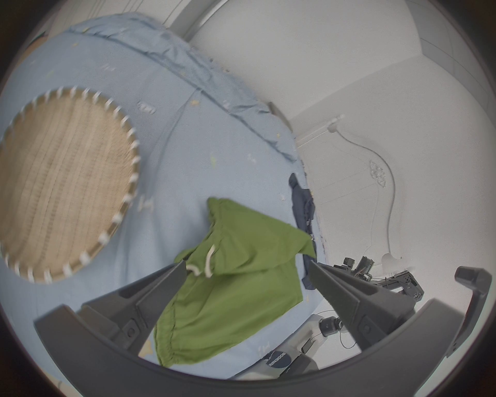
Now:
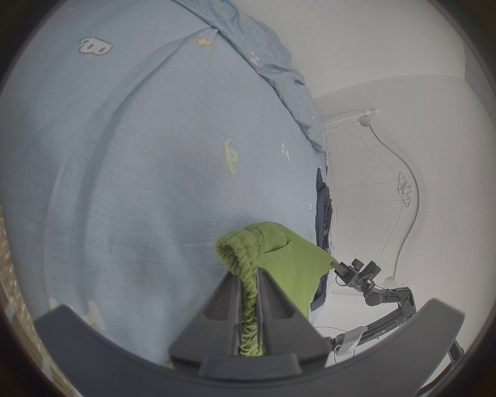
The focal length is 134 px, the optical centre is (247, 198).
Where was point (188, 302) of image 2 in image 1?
[193, 214]
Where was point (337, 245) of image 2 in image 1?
[328, 237]
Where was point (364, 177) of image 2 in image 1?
[339, 173]
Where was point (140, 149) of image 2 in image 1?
[177, 153]
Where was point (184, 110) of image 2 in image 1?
[191, 140]
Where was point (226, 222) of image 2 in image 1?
[213, 185]
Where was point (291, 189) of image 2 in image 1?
[259, 181]
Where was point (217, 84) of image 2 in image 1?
[204, 126]
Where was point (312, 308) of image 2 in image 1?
[306, 286]
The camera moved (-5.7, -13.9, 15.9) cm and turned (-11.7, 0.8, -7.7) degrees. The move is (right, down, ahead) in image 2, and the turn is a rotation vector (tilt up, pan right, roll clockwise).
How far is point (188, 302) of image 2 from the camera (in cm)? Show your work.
In image 1: (193, 214)
Lens distortion: too large to triangulate
Depth ~ 10.6 cm
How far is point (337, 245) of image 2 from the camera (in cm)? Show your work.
In image 1: (328, 237)
Lens distortion: too large to triangulate
Depth ~ 78.1 cm
